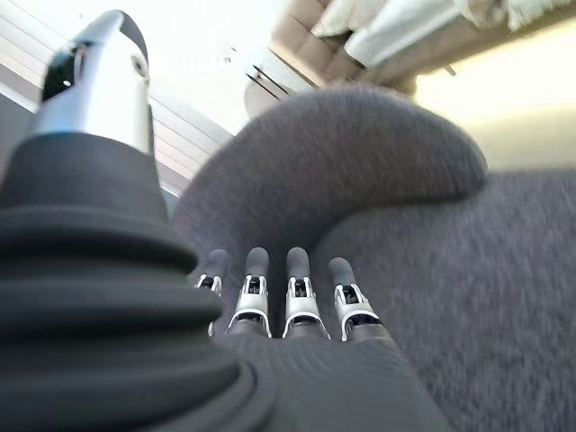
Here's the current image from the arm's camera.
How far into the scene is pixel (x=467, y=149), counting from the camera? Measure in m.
0.412 metres

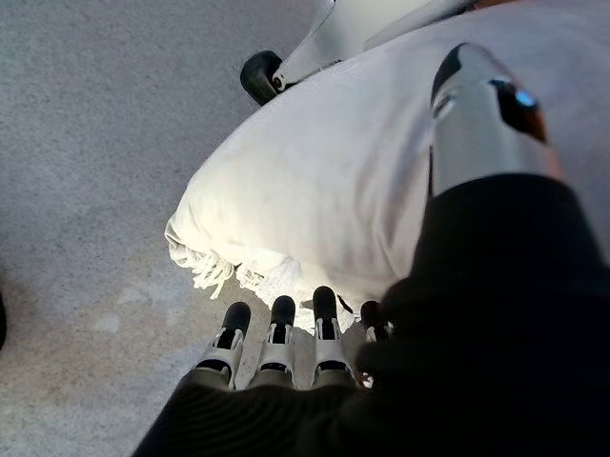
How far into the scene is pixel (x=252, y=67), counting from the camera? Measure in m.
0.384 metres

